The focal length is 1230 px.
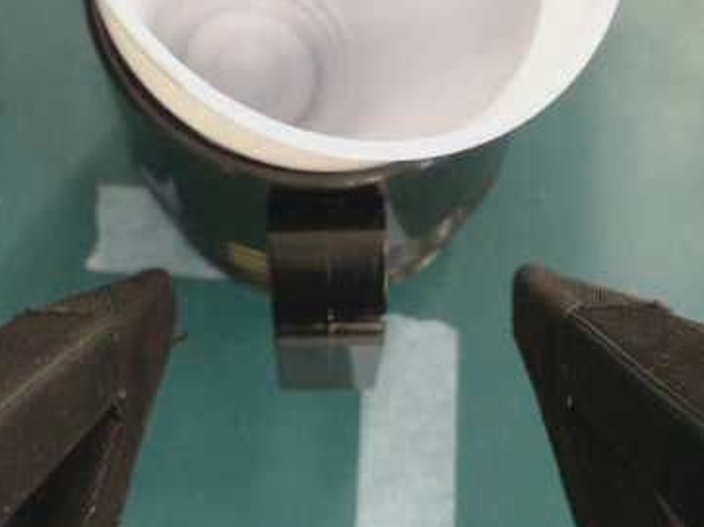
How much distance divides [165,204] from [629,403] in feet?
0.453

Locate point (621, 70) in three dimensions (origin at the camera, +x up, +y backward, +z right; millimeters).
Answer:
(41, -260, 57)

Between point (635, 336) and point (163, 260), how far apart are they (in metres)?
0.140

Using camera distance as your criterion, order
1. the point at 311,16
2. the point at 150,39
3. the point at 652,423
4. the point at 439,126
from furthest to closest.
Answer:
the point at 311,16 > the point at 439,126 > the point at 150,39 > the point at 652,423

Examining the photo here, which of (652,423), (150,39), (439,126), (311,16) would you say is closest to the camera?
(652,423)

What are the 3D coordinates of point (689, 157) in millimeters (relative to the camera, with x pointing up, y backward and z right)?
(22, -253, 70)

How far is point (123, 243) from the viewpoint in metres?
0.243

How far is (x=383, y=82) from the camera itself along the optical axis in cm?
22.1

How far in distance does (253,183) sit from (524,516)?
0.280 feet

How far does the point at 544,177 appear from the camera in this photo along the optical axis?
251 millimetres

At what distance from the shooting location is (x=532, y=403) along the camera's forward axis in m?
0.234

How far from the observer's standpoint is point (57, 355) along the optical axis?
0.366 ft

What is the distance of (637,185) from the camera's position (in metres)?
0.251

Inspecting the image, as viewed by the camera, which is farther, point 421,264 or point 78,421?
point 421,264

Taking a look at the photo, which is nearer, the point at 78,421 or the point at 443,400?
the point at 78,421

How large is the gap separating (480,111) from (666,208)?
79mm

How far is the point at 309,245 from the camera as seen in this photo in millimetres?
179

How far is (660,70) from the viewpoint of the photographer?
26.0 centimetres

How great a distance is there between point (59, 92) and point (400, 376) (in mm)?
92

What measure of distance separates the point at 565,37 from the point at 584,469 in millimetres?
68

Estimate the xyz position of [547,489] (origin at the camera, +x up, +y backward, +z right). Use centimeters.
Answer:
(-4.2, -22.8, 3.6)

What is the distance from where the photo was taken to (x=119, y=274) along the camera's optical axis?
24.1 cm

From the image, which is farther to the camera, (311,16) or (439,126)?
(311,16)
